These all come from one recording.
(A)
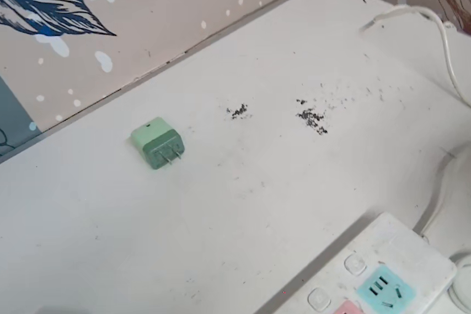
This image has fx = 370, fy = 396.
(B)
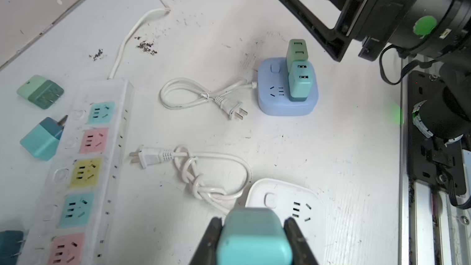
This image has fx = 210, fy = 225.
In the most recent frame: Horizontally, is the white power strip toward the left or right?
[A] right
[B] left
[B]
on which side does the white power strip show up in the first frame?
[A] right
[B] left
[A]
